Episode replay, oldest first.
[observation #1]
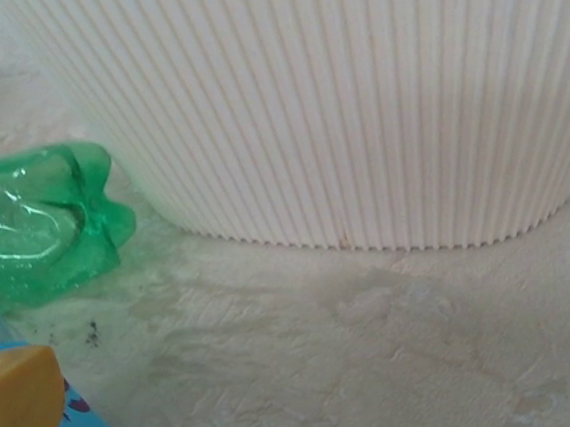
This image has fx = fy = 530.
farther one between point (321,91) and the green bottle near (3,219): green bottle near (3,219)
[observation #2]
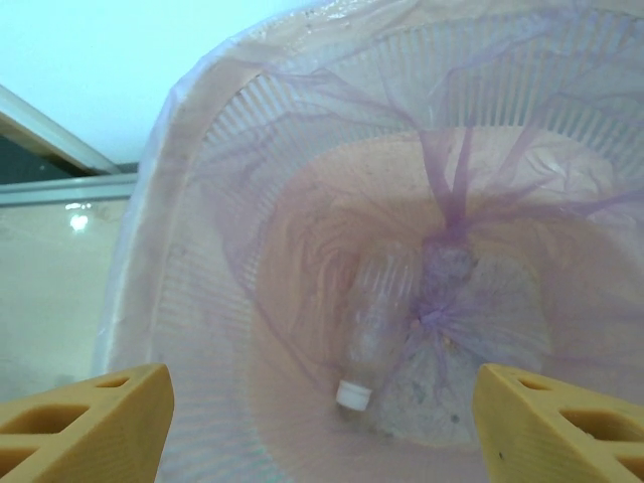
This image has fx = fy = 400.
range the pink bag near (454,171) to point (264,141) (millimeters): 148
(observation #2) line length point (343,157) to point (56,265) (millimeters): 534
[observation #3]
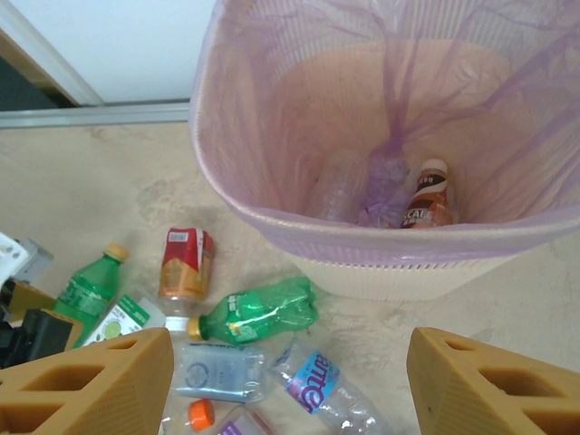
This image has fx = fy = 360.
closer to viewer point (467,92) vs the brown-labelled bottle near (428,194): point (467,92)
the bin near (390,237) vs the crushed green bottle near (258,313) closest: bin
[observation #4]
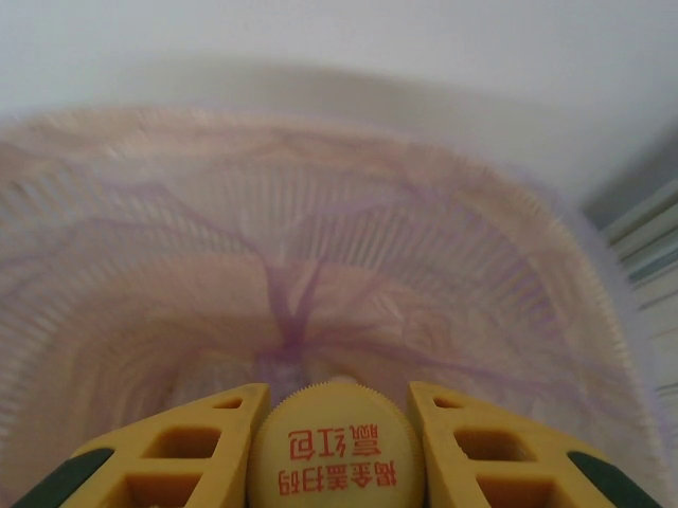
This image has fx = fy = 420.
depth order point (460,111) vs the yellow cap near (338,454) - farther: point (460,111)
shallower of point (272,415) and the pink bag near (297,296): point (272,415)
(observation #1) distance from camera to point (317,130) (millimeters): 141
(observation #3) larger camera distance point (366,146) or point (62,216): point (62,216)
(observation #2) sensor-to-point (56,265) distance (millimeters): 603
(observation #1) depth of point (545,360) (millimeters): 164
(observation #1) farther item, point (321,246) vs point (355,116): point (321,246)
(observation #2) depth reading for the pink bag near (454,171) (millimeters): 301
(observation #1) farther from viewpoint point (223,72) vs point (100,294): point (100,294)
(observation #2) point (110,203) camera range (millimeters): 617
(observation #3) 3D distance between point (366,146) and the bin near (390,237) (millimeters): 339
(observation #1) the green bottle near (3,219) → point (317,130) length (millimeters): 111
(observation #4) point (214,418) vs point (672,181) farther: point (672,181)
